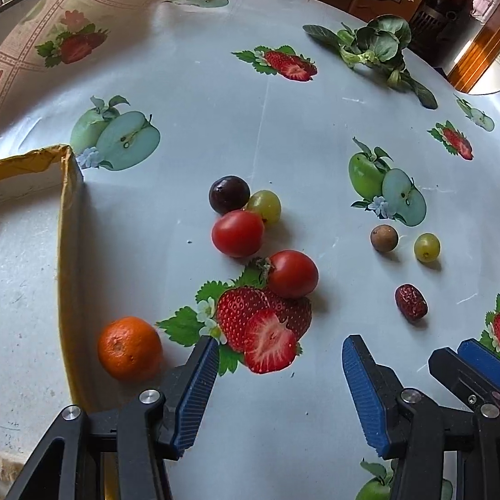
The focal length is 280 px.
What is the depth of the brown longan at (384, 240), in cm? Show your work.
Real size ≈ 2.3 cm
Edges: (384, 224), (384, 254)
Size in the image = 254 - 224 = 30 px
Depth = focal length · real size / size in the image = 280 · 2.3 / 30 = 21.5 cm
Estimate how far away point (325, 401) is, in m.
0.161
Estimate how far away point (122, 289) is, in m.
0.157
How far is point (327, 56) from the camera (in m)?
0.277
